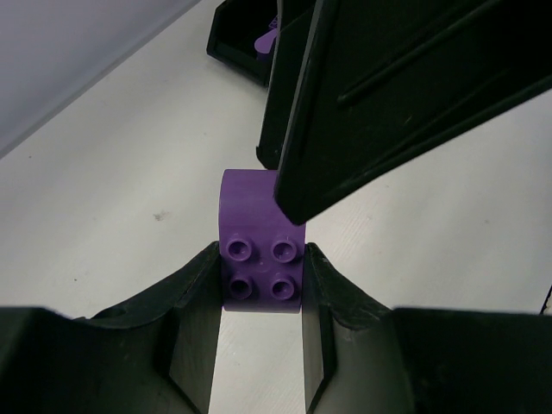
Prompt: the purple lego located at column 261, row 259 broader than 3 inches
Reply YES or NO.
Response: NO

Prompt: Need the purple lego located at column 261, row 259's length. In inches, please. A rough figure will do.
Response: 2 inches

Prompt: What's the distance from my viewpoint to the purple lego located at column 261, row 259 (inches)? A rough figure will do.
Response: 5 inches

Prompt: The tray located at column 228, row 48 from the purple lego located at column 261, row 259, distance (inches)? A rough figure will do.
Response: 19 inches

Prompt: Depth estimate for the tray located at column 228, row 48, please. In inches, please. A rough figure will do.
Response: 20 inches

